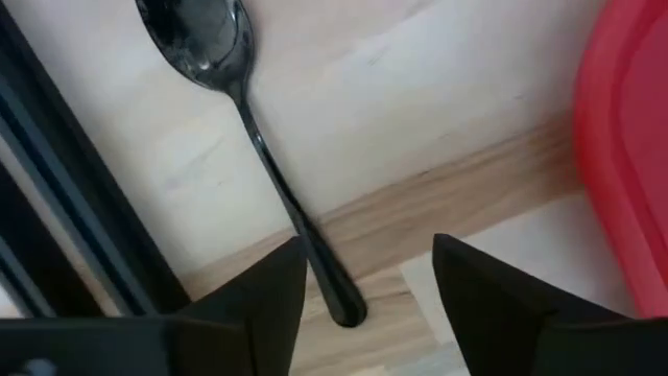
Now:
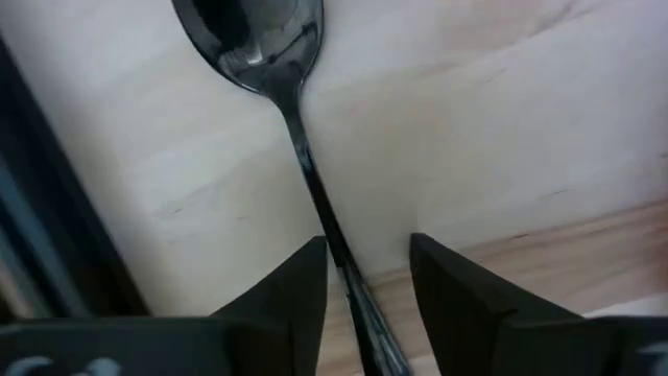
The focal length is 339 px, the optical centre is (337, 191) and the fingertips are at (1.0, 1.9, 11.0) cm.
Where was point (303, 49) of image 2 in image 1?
[239, 54]
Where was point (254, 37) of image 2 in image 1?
[201, 48]
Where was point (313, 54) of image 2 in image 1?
[250, 56]
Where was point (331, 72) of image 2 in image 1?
[267, 67]
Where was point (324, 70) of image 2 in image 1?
[262, 66]
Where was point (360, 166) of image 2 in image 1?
[298, 134]
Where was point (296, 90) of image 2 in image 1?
[242, 85]
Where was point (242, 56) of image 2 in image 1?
[197, 64]
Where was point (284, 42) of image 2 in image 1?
[224, 50]
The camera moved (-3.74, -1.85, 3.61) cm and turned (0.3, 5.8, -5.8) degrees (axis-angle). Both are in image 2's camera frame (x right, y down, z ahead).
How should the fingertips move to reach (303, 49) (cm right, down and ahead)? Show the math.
Same point in image 1: (239, 54)
Lens distortion: small
Without the rotation = (239, 54) rotated by (-0.3, -5.8, 5.8) degrees = (216, 40)
Disparity in x = 216 - 303 = -87 px
Pixels from centre = 216 - 337 = -121 px
Depth = (focal length * move right - pixels from centre * move ahead) / disparity = (339 * (-3.74) - (-121) * 3.61) / (-87) = (-1267.86 - (-436.81)) / (-87) = -831.05 / (-87) = 9.6 cm
Right of the camera = (x - centre x) * depth / focal length = (303 - 337) * 9.6 / 339 = -1.0 cm
Down from the camera = (y - centre y) * depth / focal length = (49 - 191) * 9.6 / 339 = -4.0 cm
From the fingertips = (right, down, depth) - fingertips = (-1.0, -4.0, 9.6) - (1.0, 1.9, 11.0) = (-2.0, -5.9, -1.4) cm
Between the fingers? no
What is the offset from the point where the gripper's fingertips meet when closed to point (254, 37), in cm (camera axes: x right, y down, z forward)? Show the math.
Same point in image 1: (201, 48)
Lens distortion: small
Without the rotation = (201, 48) rotated by (-0.3, -5.8, 5.8) degrees = (176, 28)
Disparity in x = 176 - 254 = -78 px
Pixels from centre = 176 - 337 = -161 px
Depth = (focal length * move right - pixels from centre * move ahead) / disparity = (339 * (-3.74) - (-161) * 3.61) / (-78) = (-1267.86 - (-581.21)) / (-78) = -686.65 / (-78) = 8.8 cm
Right of the camera = (x - centre x) * depth / focal length = (254 - 337) * 8.8 / 339 = -2.2 cm
Down from the camera = (y - centre y) * depth / focal length = (37 - 191) * 8.8 / 339 = -4.0 cm
From the fingertips = (right, down, depth) - fingertips = (-2.2, -4.0, 8.8) - (1.0, 1.9, 11.0) = (-3.2, -5.9, -2.2) cm
Between the fingers? no
